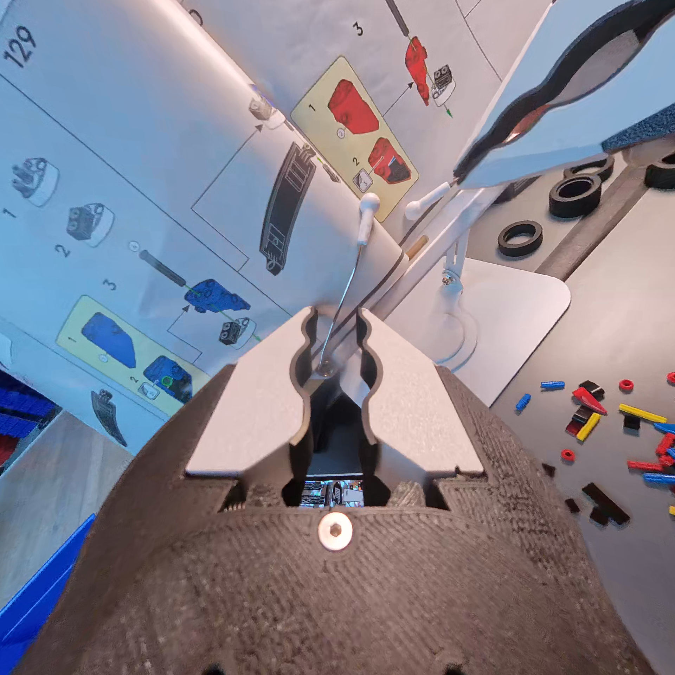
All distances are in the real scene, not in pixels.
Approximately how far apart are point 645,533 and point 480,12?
320 millimetres

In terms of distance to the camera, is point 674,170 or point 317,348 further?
point 674,170

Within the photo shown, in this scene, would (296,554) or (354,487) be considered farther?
(354,487)

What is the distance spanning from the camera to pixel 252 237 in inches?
5.18

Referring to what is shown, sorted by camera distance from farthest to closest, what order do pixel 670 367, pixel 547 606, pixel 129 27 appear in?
pixel 670 367 → pixel 129 27 → pixel 547 606

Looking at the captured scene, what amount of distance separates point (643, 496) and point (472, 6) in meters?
0.310

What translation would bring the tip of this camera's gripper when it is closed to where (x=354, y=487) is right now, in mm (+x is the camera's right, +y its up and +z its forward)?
(18, -166, 133)

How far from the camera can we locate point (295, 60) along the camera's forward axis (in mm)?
134

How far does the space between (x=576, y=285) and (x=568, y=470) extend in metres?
0.171

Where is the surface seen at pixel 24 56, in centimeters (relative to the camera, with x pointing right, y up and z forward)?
(-10.8, 9.7, 9.7)

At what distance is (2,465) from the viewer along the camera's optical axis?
3.342 m

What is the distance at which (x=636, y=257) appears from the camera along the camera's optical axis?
255 mm

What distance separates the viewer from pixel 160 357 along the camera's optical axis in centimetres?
14.1

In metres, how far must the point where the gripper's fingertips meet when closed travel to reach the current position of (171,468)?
0.106

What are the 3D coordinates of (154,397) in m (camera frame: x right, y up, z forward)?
(-0.098, -0.032, 0.151)

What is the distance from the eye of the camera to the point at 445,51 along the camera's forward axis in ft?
0.507

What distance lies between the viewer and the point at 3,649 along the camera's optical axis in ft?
1.115

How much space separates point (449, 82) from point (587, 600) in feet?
0.714

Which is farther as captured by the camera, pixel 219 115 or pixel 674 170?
pixel 674 170

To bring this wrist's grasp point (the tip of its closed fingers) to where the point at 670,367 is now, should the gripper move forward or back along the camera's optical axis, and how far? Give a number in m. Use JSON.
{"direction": "forward", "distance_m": 0.054}

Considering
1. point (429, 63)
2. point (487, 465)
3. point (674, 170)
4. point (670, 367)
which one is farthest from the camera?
point (674, 170)

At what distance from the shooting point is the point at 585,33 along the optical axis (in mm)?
103

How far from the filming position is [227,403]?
0.080 metres

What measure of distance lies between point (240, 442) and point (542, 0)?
279 millimetres

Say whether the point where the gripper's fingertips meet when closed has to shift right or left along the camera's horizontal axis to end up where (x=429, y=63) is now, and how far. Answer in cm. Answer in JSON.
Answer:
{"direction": "right", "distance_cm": 5.0}

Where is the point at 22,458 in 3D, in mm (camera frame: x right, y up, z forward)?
(-3520, -1350, 3167)

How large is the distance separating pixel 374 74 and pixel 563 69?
8.3 centimetres
